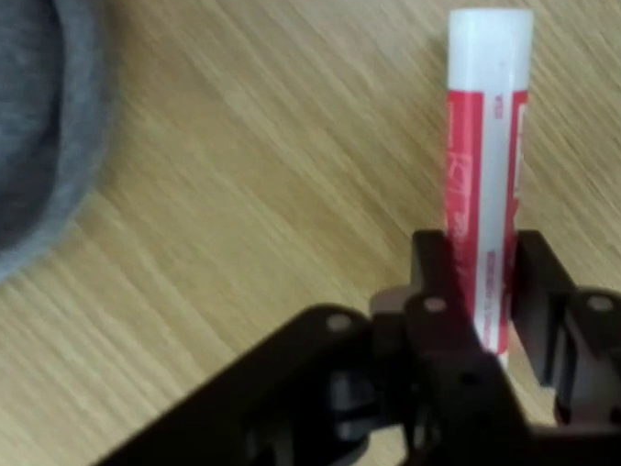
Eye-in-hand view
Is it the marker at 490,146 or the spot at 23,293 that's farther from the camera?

The spot at 23,293.

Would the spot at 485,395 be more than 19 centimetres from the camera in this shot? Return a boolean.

False

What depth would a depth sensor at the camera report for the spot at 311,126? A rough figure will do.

18 centimetres.

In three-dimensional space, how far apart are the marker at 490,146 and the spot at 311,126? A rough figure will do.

5 centimetres.

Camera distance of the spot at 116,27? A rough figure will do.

18 centimetres.

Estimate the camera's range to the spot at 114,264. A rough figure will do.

19 centimetres.

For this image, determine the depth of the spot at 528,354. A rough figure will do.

15 centimetres.

